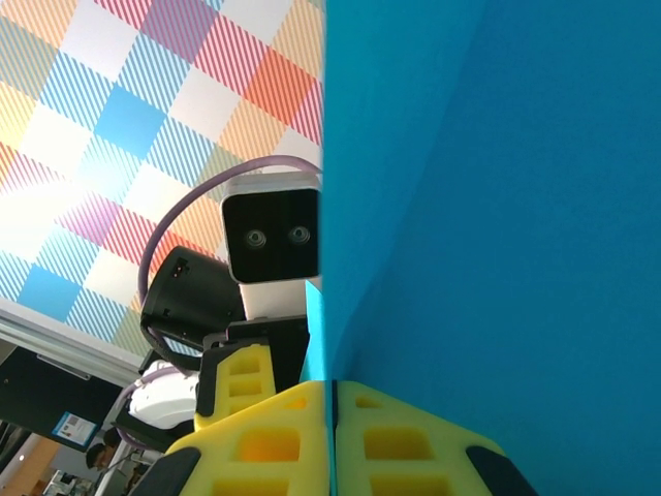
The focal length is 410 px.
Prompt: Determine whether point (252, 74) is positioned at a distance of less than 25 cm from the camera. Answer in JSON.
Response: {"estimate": false}

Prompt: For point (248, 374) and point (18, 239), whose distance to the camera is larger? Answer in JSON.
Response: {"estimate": "point (18, 239)"}

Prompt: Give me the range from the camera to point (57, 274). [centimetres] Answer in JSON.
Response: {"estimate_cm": 68.6}

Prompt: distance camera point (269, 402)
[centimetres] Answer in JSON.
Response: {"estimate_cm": 7.9}

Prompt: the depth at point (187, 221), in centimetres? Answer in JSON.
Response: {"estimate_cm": 64.7}

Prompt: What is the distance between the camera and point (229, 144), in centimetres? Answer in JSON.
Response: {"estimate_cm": 64.4}

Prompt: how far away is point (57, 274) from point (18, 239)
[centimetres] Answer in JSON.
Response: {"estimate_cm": 8.0}

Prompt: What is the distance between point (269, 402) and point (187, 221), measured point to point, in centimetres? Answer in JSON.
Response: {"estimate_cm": 61.0}

